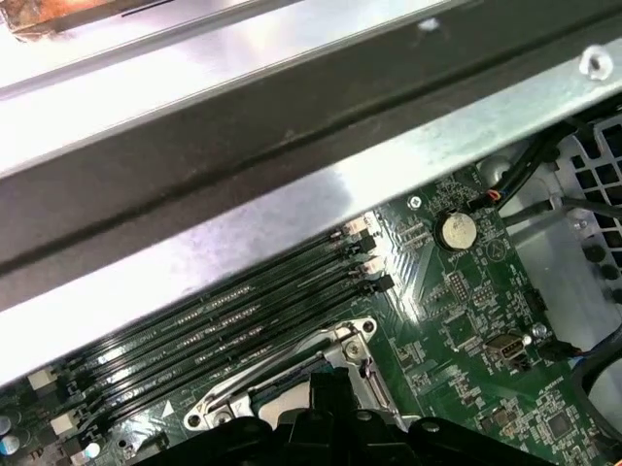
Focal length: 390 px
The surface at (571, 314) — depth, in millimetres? around 233 mm
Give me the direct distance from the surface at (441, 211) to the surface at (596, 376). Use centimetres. around 13.2 cm
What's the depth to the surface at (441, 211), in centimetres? around 20.8 cm
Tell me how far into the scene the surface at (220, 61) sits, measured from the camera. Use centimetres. around 21.4 cm
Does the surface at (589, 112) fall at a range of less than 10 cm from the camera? no
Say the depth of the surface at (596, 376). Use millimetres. around 218 mm
